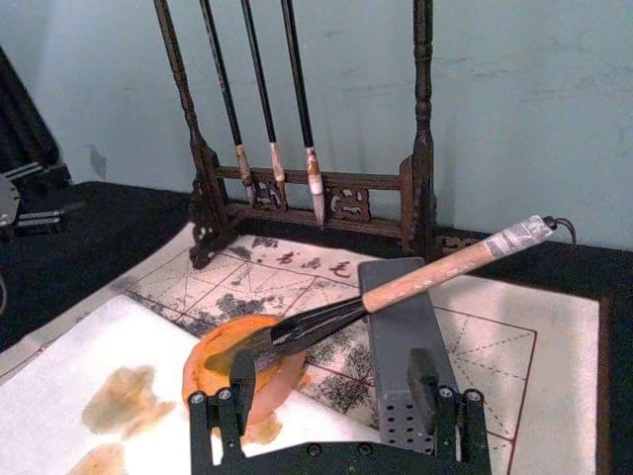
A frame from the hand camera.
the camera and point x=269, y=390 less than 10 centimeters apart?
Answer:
No.
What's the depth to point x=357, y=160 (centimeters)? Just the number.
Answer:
49
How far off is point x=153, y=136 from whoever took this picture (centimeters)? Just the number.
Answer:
69
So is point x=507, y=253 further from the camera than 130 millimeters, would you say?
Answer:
Yes.
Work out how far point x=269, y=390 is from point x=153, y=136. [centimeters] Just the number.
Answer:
57
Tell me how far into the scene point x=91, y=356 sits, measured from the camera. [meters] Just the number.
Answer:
0.35
